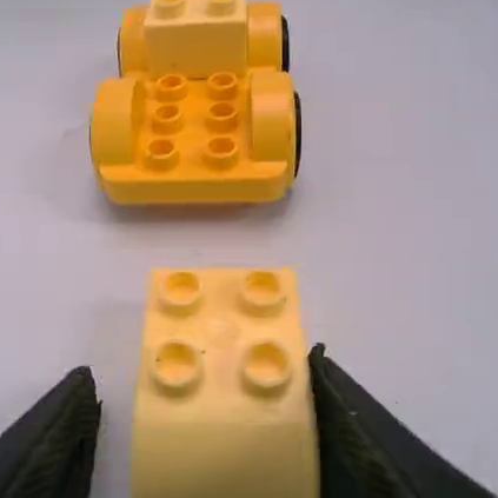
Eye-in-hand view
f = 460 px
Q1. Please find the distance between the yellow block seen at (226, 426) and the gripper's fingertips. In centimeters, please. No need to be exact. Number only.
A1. 2

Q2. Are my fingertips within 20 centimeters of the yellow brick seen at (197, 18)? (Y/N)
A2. Y.

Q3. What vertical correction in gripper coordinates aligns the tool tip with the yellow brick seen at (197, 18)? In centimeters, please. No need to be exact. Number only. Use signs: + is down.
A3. -7

